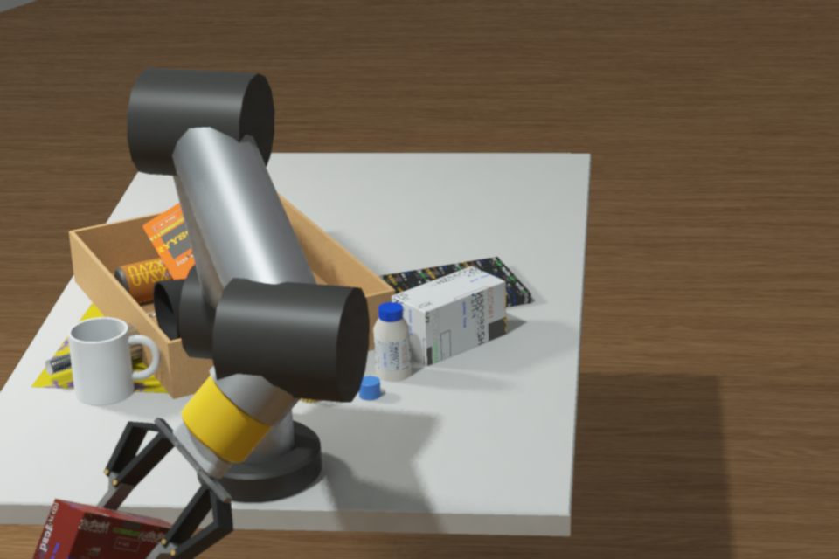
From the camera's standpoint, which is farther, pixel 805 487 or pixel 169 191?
pixel 805 487

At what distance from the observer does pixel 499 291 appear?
250.2 cm

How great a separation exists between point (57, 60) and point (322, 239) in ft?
10.769

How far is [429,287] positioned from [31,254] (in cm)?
216.3

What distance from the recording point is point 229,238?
1.852 meters

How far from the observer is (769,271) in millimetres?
4243

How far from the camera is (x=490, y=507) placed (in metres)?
2.148

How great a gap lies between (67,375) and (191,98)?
65.1 centimetres

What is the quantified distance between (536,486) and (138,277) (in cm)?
70.4

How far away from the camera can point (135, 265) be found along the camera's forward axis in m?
2.639

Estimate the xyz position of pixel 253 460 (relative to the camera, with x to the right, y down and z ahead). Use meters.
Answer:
(-0.181, 0.199, 2.184)

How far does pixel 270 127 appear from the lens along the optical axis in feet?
6.583

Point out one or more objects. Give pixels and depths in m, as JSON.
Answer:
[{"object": "bottle", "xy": [391, 343], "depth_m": 2.405}, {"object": "box", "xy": [454, 314], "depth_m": 2.462}]

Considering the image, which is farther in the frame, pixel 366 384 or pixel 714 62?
pixel 714 62

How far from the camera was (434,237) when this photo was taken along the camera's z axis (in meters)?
2.832

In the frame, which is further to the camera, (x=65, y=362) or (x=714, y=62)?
(x=714, y=62)

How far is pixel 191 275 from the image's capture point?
213.2cm

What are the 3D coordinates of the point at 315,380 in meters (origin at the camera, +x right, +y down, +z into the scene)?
(-0.092, 0.090, 1.773)
